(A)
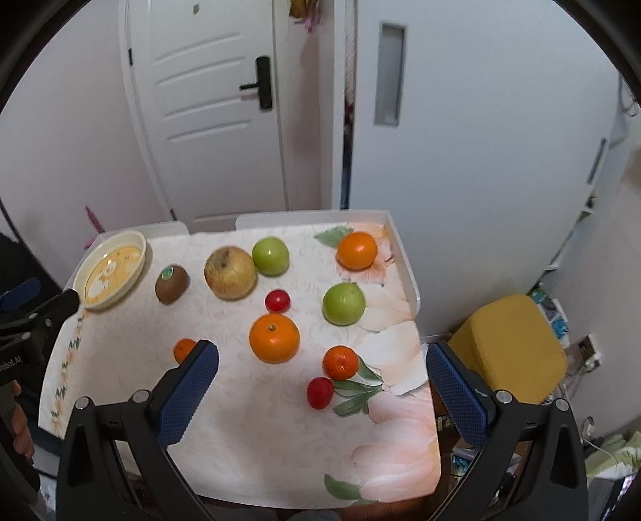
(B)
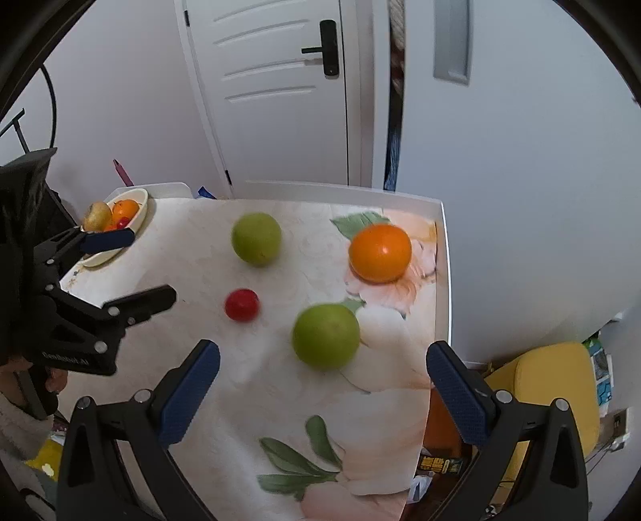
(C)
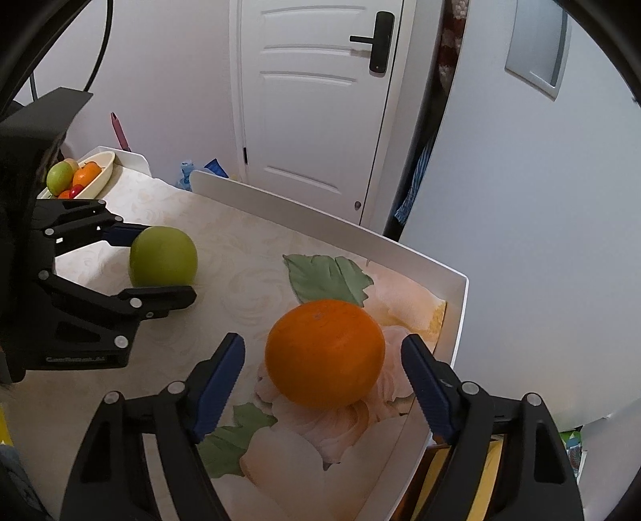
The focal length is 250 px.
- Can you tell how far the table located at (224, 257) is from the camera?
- The camera sees the table located at (224, 257) at a depth of 7.3 inches.
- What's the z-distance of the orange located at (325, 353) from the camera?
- The camera is separated from the orange located at (325, 353) by 3.9 inches.
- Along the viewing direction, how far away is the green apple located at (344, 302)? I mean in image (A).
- The camera sees the green apple located at (344, 302) at a depth of 10.9 inches.
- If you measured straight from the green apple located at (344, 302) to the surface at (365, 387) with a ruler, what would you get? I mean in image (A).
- A string stretched from the green apple located at (344, 302) to the surface at (365, 387) would measure 3.9 inches.
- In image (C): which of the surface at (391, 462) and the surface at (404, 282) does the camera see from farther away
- From the camera's viewpoint, the farther of the surface at (391, 462) and the surface at (404, 282) is the surface at (404, 282).
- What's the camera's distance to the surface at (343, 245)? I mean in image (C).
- The distance between the camera and the surface at (343, 245) comes out to 7.1 inches.
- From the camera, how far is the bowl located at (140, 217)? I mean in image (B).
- The distance between the camera and the bowl located at (140, 217) comes out to 12.5 inches.
